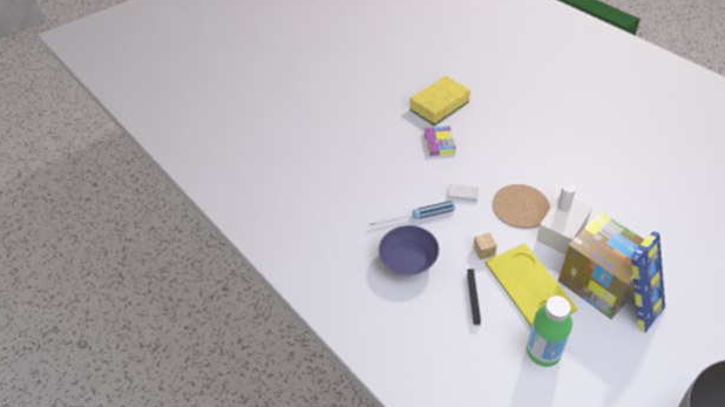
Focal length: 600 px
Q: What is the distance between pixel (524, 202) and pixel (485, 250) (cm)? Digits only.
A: 14.9
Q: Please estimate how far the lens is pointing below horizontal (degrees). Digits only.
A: 49
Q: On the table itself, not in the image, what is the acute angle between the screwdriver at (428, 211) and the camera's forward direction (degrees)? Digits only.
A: 80
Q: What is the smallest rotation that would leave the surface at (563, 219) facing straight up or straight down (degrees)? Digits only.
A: 0
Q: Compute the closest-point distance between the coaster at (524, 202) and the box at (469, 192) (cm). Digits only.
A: 2.7
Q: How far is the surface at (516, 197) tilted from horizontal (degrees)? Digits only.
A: 0
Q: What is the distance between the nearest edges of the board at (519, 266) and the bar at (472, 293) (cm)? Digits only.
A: 2.7
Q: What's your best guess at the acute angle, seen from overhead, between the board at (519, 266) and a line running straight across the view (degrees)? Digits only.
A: 66
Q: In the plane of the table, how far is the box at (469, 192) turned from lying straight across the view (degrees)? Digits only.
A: 12
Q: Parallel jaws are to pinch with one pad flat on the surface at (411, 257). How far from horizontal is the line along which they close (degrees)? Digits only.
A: 90
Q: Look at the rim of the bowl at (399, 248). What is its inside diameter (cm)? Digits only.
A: 9.5
